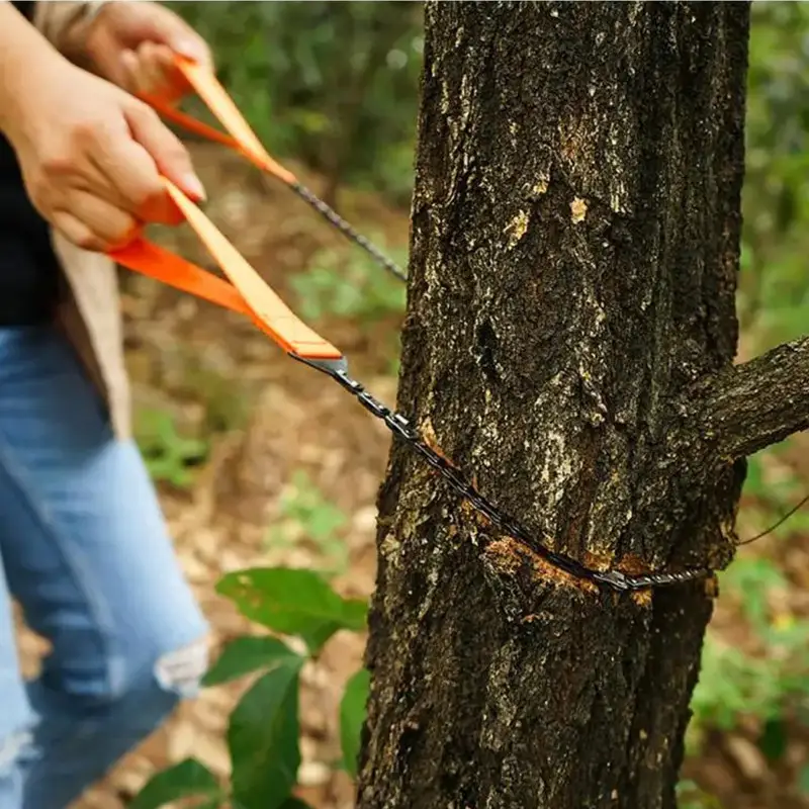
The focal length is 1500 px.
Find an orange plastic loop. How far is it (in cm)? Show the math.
Pixel: (219, 289)
Endpoints: (139, 237), (339, 358)
Size in pixels = sqrt((339 - 139)^2 + (358 - 237)^2) = 234 px
Physical size ≈ 10.7 cm
Depth = focal length * physical size / size in pixels = 1500 * 10.7 / 234 = 68.6 cm
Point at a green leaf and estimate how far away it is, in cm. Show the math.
Pixel: (292, 603)
Endpoints: (219, 580), (364, 624)
Size in pixels = sqrt((364 - 219)^2 + (624 - 580)^2) = 152 px
Physical size ≈ 8.6 cm
Depth = focal length * physical size / size in pixels = 1500 * 8.6 / 152 = 84.9 cm
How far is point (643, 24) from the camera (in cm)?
62.3
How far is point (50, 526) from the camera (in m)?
0.986
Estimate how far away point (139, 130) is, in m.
0.730
